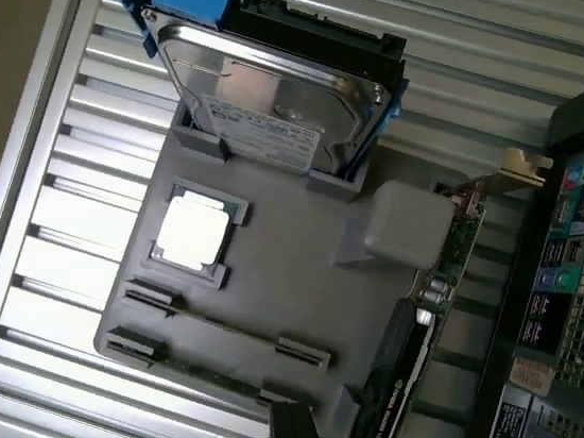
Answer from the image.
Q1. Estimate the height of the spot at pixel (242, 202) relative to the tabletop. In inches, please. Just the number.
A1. 0.7

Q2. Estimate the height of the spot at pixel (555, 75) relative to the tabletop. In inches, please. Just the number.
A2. 0.0

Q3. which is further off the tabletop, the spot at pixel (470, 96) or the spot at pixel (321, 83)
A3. spot at pixel (321, 83)

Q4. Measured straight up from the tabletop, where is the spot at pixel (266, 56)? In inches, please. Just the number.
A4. 6.0

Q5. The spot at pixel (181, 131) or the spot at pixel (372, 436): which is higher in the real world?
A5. spot at pixel (372, 436)

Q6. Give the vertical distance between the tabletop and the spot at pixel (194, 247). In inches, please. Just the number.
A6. 0.8

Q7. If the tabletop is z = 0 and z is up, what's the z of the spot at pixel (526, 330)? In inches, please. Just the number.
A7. 0.9

